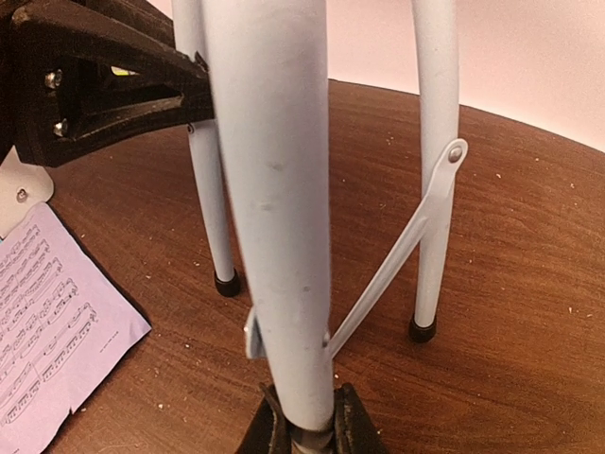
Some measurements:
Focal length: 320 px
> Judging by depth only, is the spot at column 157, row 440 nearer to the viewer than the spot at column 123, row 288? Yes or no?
yes
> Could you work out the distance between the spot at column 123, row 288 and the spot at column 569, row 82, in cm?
about 63.1 cm
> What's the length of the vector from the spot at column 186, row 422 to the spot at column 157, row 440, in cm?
about 2.7 cm
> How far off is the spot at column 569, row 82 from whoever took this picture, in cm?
about 33.7 cm
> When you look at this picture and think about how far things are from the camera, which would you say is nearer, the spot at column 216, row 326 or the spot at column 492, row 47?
the spot at column 216, row 326
